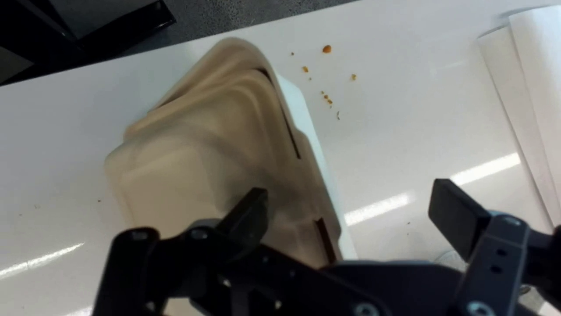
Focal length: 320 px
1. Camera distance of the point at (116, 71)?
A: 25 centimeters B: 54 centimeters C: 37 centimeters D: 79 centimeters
A
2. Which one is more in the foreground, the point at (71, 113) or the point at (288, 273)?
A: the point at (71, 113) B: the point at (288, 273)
B
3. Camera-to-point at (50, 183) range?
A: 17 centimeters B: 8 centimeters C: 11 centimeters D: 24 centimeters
D
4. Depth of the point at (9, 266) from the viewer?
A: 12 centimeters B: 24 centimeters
B
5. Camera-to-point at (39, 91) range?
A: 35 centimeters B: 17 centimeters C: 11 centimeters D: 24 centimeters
D
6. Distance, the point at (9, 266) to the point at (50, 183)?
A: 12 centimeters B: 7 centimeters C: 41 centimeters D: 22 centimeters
B
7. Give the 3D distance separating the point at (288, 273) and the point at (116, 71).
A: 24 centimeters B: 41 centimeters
A
